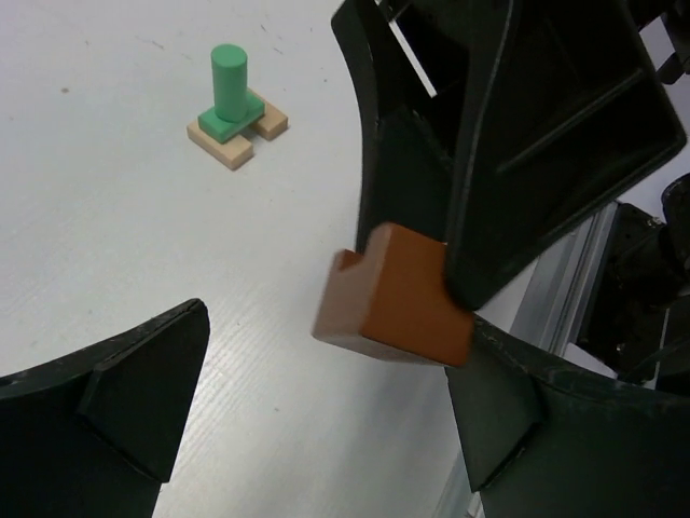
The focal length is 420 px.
Tell me the along-axis distance from the gripper's tips to the green peg near 235,108.
Answer:
Roughly 268 millimetres.
What's the remaining forward stroke to the mint green cylinder near 229,58?
Answer:
Roughly 267 millimetres.
Which way is the green peg near 235,108 from the fingertips, left or right, and how far?
Answer:
Left: 88 millimetres.
Along the gripper's pointing direction, would the tan block near 272,124 lie beyond a 620 millimetres advance? Write 1 for yes and 0 for no.
Answer:
0
What's the distance between the gripper's fingertips and the dark brown block near 389,310?
Answer:
Roughly 51 millimetres.
gripper to the tan block near 272,124: go left or go right?
Answer:
Left.
